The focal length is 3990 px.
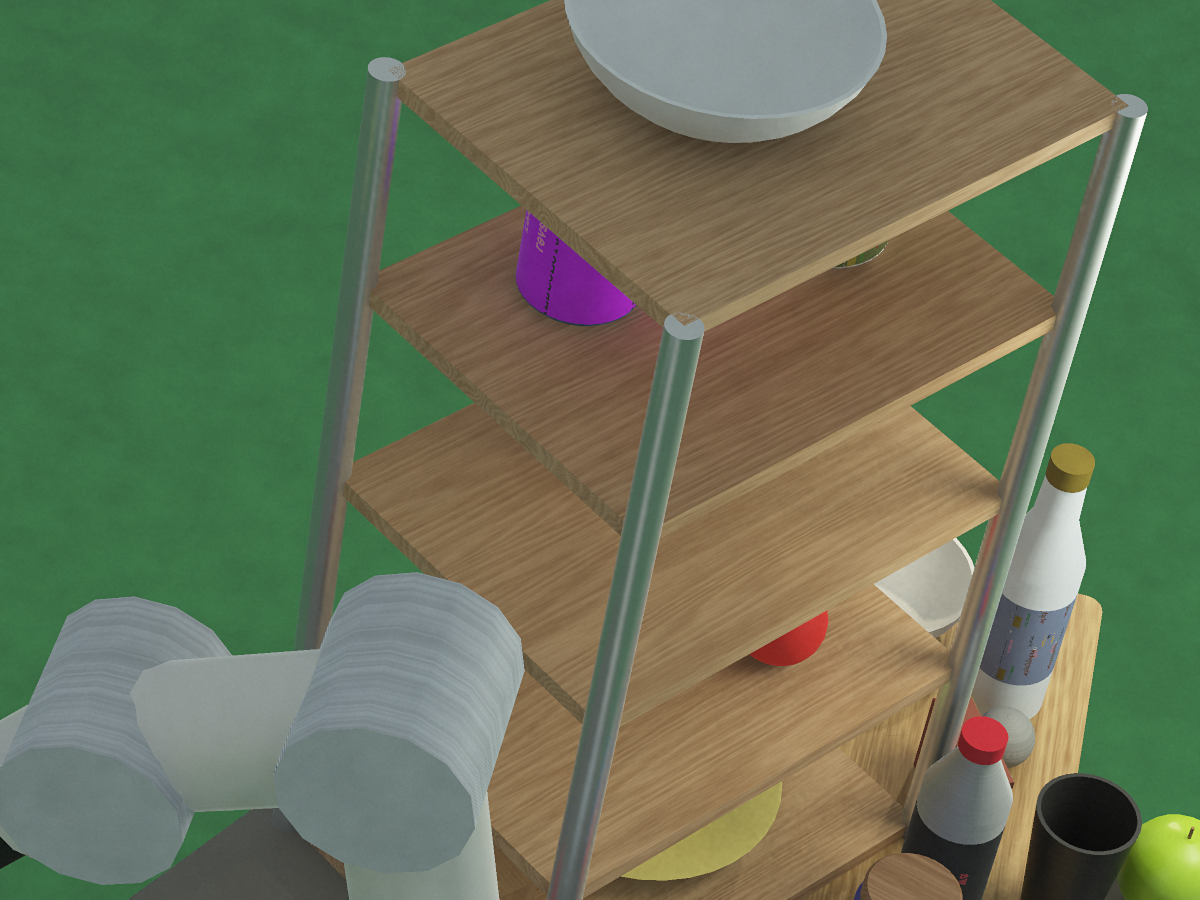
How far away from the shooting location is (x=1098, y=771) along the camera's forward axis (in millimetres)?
3816

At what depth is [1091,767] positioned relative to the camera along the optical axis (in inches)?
150.33

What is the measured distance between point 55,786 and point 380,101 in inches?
16.97

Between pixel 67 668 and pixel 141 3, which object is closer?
pixel 67 668

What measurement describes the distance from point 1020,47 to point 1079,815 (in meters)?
0.595

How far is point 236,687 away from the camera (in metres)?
2.011

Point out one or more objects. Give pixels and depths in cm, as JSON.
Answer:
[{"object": "bowl", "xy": [731, 60], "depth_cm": 224.5}]

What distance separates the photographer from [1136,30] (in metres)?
4.683

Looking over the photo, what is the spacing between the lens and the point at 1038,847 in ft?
8.553

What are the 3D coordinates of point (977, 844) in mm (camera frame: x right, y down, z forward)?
(243, 254, 2563)

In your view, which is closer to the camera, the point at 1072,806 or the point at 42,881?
the point at 1072,806

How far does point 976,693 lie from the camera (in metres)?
2.787

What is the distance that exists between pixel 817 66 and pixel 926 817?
1.855 ft

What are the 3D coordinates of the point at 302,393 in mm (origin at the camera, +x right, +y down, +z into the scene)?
(-301, -57, 4038)

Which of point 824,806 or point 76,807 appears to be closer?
point 76,807

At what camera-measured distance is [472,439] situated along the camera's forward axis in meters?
2.453

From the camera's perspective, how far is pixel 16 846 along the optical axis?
209.1 cm

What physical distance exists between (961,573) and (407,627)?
0.943 metres
